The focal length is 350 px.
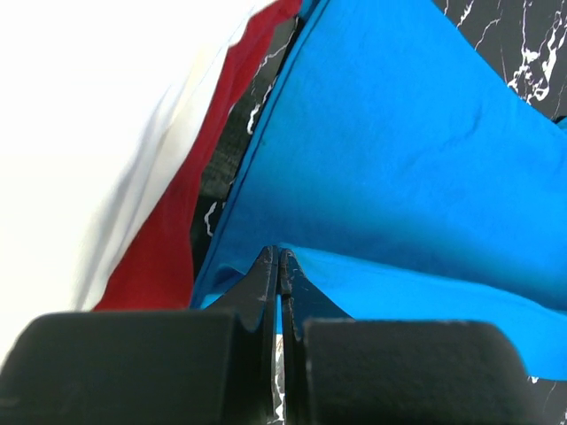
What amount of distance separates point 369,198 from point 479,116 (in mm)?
133

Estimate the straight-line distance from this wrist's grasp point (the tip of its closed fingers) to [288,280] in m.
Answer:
0.044

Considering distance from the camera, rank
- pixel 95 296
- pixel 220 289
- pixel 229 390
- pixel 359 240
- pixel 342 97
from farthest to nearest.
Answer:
pixel 359 240
pixel 342 97
pixel 220 289
pixel 95 296
pixel 229 390

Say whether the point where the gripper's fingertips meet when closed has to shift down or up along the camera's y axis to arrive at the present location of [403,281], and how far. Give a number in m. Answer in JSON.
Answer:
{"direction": "down", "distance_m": 0.031}

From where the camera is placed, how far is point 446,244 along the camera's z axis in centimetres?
29.6

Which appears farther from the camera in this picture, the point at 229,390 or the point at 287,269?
the point at 287,269

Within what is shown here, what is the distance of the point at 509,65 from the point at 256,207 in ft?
0.877

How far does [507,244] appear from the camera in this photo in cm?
33.3

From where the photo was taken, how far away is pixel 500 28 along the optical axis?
29.3cm

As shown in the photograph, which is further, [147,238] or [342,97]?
[342,97]

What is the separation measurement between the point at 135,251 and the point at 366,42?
20.6 centimetres

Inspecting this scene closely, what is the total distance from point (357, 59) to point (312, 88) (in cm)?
4.2

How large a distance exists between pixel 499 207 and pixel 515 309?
99 millimetres

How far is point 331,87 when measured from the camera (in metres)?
0.229

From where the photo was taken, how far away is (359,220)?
253 mm

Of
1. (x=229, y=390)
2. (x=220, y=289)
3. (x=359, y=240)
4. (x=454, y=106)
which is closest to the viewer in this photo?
(x=229, y=390)

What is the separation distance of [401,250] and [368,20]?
17.0 cm

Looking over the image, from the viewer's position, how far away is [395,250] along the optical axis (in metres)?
0.272

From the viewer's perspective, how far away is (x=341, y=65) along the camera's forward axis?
0.230 metres

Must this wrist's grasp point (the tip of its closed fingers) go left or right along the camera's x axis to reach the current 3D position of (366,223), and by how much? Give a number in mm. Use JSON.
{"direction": "right", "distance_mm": 62}

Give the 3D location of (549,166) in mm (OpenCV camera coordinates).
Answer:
(256, -48, 331)

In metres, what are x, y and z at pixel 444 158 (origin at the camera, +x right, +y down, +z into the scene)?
(0.131, -0.047, 0.281)

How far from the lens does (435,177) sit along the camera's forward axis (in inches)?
11.04

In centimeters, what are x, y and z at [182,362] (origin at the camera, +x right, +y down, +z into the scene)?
(-0.9, 1.3, 3.1)

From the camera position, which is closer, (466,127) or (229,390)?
(229,390)

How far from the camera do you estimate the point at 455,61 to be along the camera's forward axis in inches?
10.66

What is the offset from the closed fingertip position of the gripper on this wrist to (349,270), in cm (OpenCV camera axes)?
(4.7, 1.9, 9.2)
